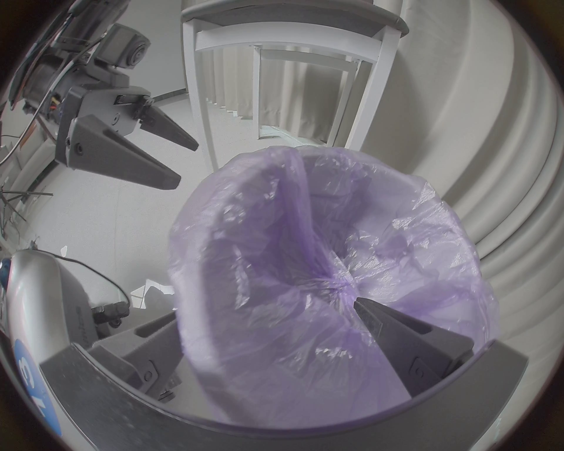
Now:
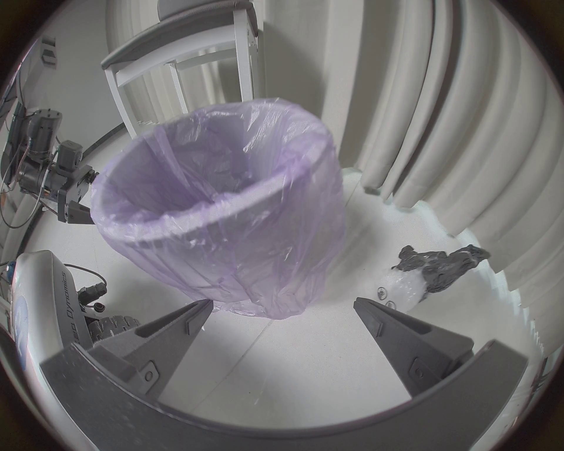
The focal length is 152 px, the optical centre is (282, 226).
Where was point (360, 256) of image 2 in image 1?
hidden
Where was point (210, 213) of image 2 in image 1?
moved
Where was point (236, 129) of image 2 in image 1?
[370, 197]
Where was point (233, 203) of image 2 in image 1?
moved
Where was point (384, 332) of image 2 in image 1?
on the gripper
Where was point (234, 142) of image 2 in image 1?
[358, 209]
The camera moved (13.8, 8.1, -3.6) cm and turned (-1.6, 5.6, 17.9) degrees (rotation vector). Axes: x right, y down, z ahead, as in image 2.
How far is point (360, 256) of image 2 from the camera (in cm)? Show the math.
In image 1: hidden, so can't triangulate
Estimated depth ≈ 30.2 cm
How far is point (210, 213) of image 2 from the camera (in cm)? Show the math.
In image 1: it moved, so can't triangulate
Estimated depth ≈ 6.2 cm
